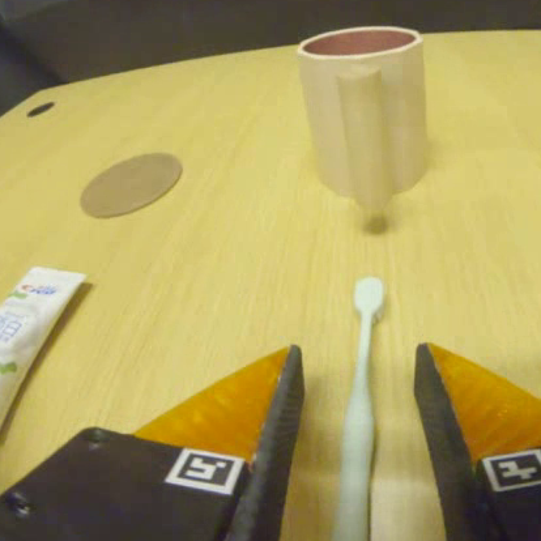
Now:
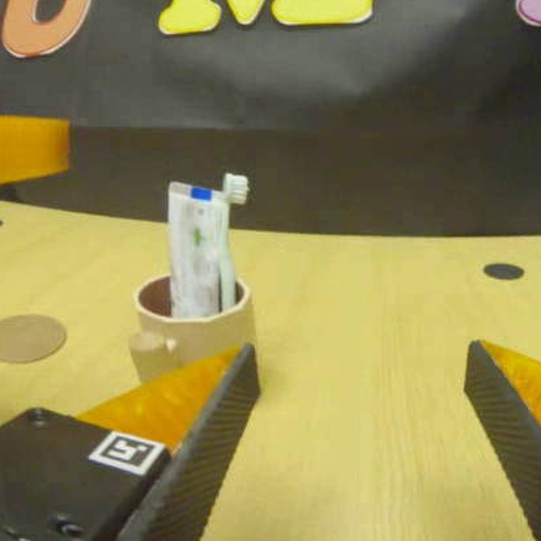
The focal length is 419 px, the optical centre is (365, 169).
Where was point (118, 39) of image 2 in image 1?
out of view
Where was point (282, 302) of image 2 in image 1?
hidden
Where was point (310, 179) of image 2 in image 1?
out of view
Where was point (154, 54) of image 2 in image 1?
out of view
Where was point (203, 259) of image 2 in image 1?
moved
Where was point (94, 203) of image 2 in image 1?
[151, 55]
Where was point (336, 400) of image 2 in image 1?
[501, 147]
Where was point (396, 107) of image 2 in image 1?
out of view
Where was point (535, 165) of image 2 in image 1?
out of view
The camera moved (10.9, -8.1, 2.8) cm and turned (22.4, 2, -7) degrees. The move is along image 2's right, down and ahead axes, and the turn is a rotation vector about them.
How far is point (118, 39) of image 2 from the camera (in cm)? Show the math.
Match in image 1: out of view, so can't triangulate
Depth: about 59.0 cm
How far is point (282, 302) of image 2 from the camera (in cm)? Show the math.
Match in image 1: hidden, so can't triangulate
Depth: about 42.0 cm
